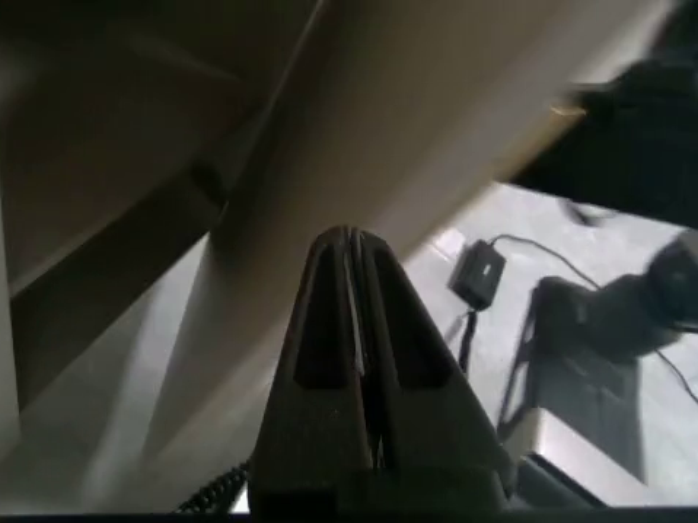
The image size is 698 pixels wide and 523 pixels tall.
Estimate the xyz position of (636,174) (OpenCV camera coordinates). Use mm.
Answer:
(118, -36, 203)

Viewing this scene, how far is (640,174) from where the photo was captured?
0.202 meters

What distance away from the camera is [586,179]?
0.707ft

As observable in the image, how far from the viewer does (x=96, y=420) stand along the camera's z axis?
2.035 ft

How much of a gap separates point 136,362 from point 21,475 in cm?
19.9

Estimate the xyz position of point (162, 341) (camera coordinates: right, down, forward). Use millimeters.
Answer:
(-294, 126, 723)

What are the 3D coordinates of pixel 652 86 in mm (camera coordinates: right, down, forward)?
(119, -69, 195)

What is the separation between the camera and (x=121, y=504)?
0.602 meters

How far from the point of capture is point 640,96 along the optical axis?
0.195 meters

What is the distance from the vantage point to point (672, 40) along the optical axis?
8.39 inches

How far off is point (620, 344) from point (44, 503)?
0.683 m

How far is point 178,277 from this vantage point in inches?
31.14

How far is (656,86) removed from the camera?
194 millimetres

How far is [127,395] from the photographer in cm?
65.7
